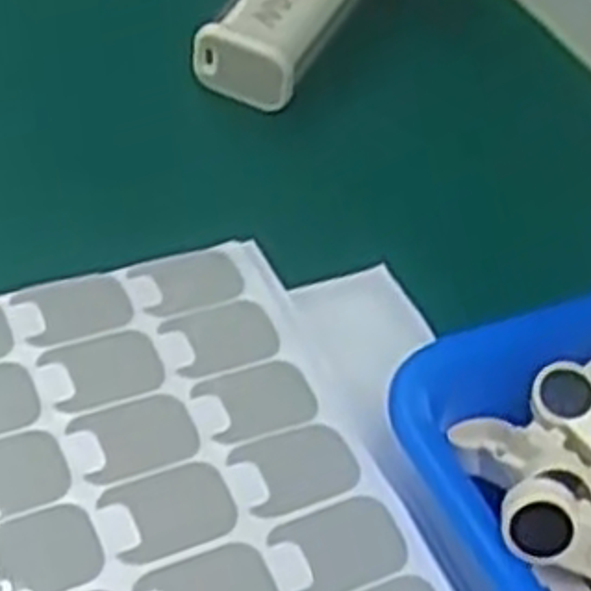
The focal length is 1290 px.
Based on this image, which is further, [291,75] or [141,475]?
[291,75]

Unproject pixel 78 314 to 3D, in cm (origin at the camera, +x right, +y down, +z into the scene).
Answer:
(-6.6, 0.5, 39.7)

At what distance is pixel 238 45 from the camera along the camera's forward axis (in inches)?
18.49

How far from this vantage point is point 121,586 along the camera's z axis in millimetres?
335

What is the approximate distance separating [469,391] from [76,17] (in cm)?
28.6

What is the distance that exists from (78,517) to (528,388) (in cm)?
13.3

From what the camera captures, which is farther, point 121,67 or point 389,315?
point 121,67

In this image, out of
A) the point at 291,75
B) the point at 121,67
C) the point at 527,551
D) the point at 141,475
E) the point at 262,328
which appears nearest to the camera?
the point at 527,551

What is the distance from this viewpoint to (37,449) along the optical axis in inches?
14.28

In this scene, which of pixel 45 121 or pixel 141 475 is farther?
pixel 45 121

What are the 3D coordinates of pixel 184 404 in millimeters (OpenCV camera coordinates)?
(-32, 31, 376)

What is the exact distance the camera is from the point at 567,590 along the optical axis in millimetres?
329

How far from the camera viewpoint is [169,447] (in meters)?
0.37

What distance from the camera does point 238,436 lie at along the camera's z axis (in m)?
0.37

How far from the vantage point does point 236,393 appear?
1.253 feet

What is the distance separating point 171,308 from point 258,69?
115 mm

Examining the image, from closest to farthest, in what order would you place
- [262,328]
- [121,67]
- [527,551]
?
[527,551], [262,328], [121,67]

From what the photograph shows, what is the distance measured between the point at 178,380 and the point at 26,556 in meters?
0.07

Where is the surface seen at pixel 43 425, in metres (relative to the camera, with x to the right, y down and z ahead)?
(-0.070, 0.036, 0.367)

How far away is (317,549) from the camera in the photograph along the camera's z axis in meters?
0.35

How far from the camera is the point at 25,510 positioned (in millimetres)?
348

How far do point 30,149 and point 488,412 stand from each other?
33.5 cm
